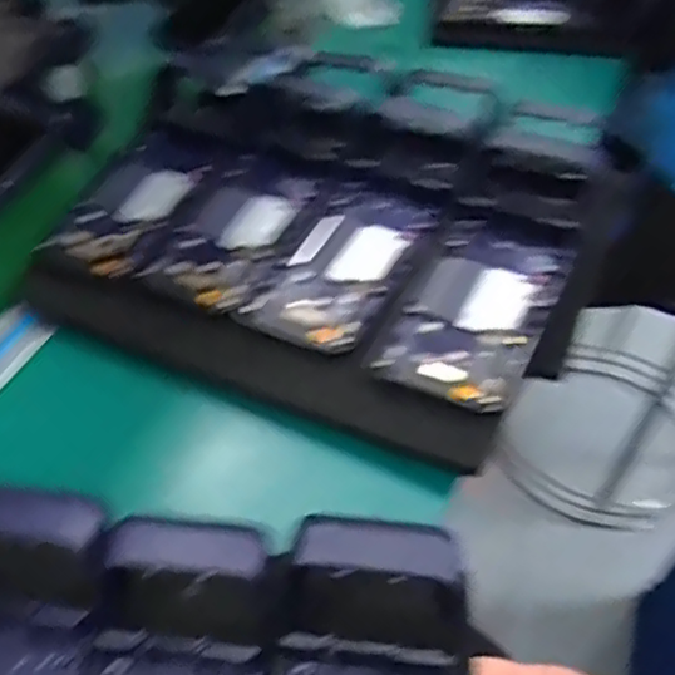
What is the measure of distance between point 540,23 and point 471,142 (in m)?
0.348

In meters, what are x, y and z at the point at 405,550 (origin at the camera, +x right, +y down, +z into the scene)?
(0.031, 0.096, 0.359)

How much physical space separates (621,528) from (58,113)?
3.924 feet

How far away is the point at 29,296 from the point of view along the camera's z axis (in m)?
0.561

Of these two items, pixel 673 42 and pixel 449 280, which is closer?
pixel 449 280

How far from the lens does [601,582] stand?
4.752 feet

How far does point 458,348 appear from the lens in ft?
1.653

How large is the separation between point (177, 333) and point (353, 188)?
0.181 m

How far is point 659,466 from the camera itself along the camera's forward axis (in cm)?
158.2

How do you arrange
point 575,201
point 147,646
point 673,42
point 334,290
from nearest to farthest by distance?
point 147,646
point 334,290
point 575,201
point 673,42

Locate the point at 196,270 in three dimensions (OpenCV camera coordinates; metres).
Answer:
(-0.098, -0.046, 0.552)

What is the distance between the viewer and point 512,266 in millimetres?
568

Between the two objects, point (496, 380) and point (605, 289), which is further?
point (605, 289)

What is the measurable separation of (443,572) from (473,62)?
26.84 inches

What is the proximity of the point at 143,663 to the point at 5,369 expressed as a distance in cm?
25.3

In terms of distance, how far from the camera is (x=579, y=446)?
1548 mm

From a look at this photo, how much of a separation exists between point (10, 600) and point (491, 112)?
0.513 m

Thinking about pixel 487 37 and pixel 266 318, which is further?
pixel 487 37

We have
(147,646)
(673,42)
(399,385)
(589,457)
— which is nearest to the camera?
(147,646)

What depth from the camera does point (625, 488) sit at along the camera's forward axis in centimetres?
156.8

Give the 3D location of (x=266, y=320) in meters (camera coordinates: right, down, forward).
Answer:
(-0.046, -0.010, 0.520)

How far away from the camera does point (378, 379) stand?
1.622 ft

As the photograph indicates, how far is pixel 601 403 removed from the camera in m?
1.561
